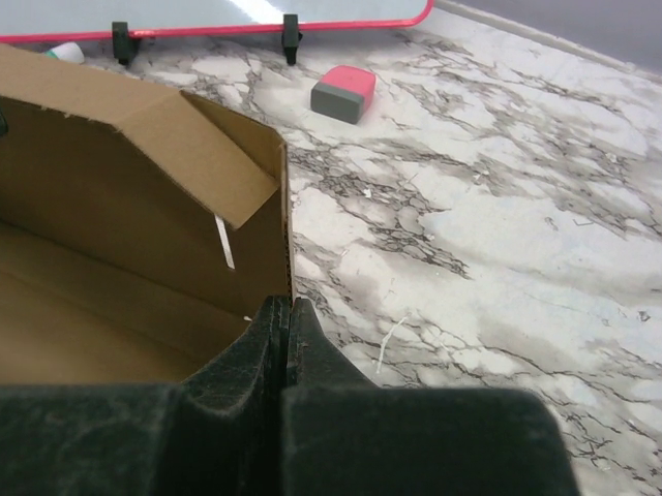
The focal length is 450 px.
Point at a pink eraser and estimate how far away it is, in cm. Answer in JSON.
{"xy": [342, 92], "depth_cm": 35.8}
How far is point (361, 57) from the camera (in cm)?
43.5
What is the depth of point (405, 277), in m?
0.276
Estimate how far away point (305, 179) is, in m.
0.327
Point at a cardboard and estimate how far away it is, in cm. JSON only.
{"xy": [78, 288], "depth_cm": 24.0}
